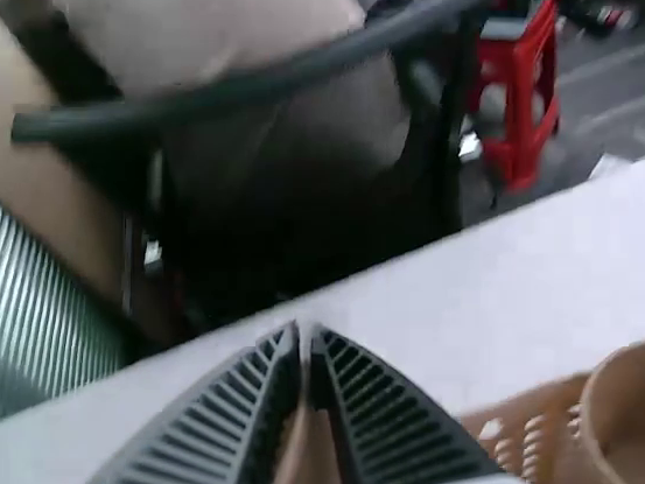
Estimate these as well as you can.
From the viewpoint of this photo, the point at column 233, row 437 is 0.094 metres away.
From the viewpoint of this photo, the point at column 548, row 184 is 1.461 metres away.
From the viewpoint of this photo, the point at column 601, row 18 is 1.789 metres away.
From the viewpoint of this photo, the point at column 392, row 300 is 0.442 metres away.
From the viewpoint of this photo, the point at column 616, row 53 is 1.682 metres away.
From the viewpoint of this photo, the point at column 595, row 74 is 1.654 metres away.
